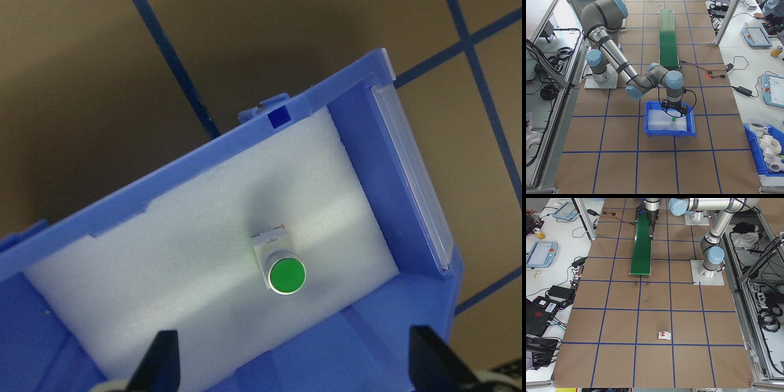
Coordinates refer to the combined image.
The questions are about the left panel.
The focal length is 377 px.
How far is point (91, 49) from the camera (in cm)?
29.9
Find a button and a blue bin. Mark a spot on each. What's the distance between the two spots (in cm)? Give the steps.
Button: pixel (285, 273), depth ≈ 30.3 cm
Blue bin: pixel (383, 156), depth ≈ 28.5 cm
Offset in the image plane ≈ 11.8 cm
Depth offset = 30.3 − 28.5 = 1.8 cm
Straight-line distance = √(offset in the image plane² + depth offset²) = √(11.8² + 1.8²) = 11.9 cm
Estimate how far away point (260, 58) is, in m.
0.320
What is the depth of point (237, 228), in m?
0.328
